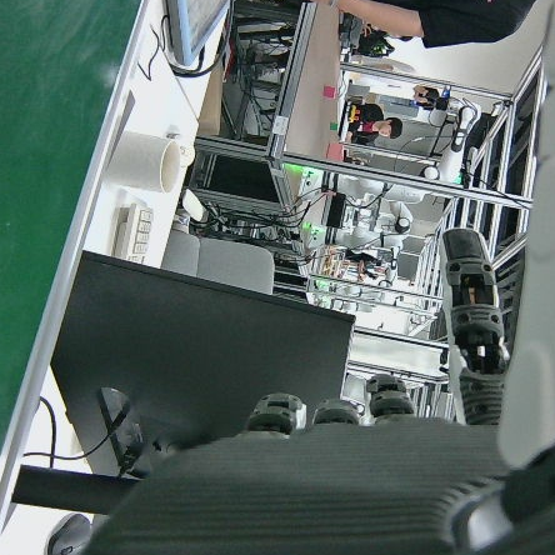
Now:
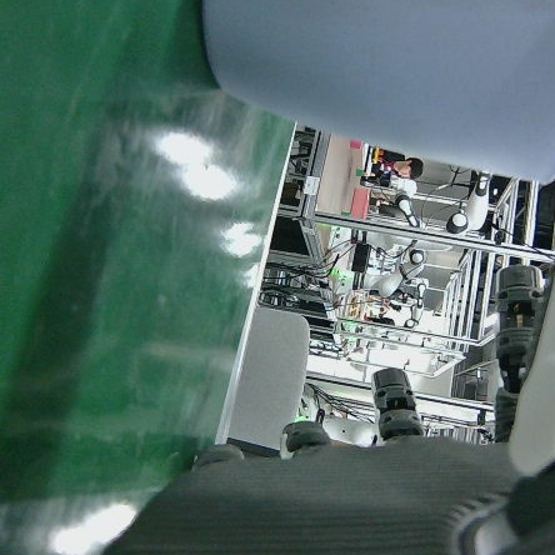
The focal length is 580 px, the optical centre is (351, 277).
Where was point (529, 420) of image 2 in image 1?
on the gripper
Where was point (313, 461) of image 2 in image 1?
on the gripper
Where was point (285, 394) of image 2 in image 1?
hidden
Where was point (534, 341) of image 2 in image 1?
on the gripper
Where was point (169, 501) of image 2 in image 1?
on the gripper
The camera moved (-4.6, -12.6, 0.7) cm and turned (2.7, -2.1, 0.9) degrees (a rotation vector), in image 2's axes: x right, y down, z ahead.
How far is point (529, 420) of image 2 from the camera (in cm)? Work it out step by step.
Same point in image 1: it moves with the camera, so can't triangulate
Estimated depth ≈ 9.2 cm
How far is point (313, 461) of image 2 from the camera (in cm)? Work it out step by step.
Same point in image 1: it moves with the camera, so can't triangulate
Estimated depth ≈ 11.0 cm
